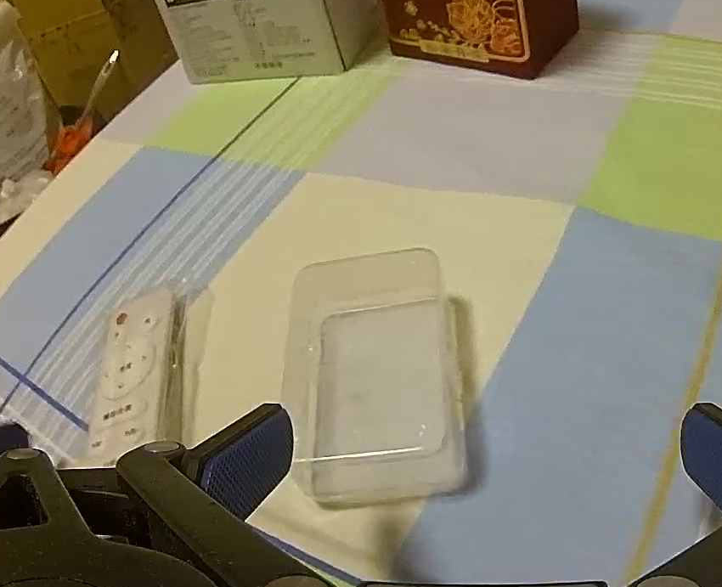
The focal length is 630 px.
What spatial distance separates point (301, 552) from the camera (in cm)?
19.8

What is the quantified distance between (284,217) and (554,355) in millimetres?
155

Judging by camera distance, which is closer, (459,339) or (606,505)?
(606,505)

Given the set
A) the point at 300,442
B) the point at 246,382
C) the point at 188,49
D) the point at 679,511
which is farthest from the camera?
the point at 188,49

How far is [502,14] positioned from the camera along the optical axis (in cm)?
31.1

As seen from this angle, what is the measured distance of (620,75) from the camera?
12.44 inches

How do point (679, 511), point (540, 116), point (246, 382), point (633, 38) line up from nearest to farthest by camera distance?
point (679, 511), point (246, 382), point (540, 116), point (633, 38)

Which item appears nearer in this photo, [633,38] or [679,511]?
[679,511]

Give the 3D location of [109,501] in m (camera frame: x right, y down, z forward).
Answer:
(-0.038, 0.030, 0.085)

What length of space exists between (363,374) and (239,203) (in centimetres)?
13.9

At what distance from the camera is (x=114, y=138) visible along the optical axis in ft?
1.409

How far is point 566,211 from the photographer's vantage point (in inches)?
10.28

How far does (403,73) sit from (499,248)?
16.8 cm

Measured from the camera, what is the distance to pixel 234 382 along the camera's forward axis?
0.254 metres

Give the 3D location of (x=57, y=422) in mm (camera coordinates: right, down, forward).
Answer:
(-143, 60, 268)

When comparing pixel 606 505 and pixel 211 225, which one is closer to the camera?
pixel 606 505

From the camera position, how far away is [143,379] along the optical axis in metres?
0.260

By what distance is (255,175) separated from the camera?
1.130ft

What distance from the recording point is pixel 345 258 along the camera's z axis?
11.07 inches

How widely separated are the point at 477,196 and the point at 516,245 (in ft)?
0.121

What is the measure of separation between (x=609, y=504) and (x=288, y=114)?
0.958 feet

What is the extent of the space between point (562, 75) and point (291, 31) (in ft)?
0.561

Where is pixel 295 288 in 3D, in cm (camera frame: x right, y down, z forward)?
(-2.9, -0.2, 27.8)
